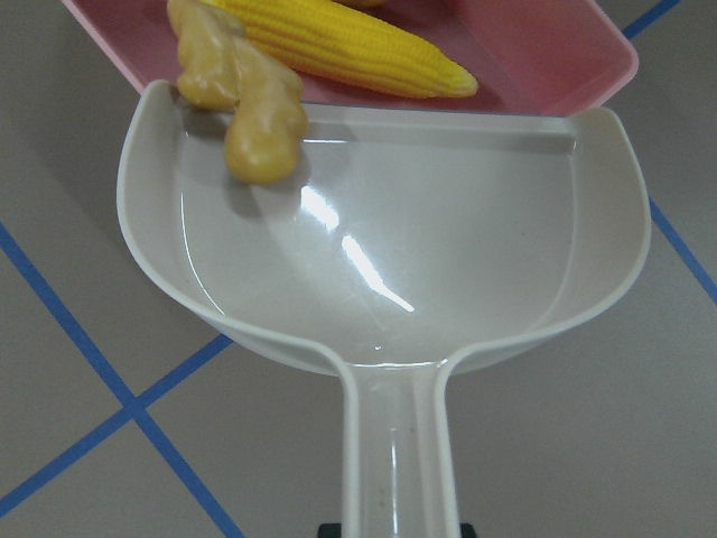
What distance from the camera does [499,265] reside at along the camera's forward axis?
0.23 meters

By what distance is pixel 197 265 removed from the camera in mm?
219

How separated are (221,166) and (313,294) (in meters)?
0.07

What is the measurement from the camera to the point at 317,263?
22.5 centimetres

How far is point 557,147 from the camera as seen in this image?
0.25m

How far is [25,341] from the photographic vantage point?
1.159 feet

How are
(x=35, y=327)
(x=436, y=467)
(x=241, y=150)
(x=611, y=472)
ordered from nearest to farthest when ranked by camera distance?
(x=436, y=467)
(x=241, y=150)
(x=35, y=327)
(x=611, y=472)

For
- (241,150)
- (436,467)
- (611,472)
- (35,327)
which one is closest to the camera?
(436,467)

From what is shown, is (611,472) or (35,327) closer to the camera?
(35,327)

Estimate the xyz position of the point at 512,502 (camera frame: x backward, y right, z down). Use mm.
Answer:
(-384, 113, 170)

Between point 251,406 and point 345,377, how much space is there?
23.4 centimetres

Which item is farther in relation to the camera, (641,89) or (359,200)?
(641,89)

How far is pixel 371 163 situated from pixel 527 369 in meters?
0.23

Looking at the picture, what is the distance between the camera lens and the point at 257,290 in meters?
0.22

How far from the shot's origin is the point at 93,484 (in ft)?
1.15

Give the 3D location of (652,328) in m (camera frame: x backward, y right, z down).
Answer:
(-0.406, 0.229, 0.044)

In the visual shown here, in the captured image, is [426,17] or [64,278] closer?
[64,278]

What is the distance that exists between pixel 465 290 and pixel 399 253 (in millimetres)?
33

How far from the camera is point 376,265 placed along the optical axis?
0.23 meters

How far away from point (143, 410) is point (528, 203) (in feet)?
0.93

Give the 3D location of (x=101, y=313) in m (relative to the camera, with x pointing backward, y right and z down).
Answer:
(-0.360, -0.178, 0.028)

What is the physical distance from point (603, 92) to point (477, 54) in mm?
120

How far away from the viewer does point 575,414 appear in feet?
1.29
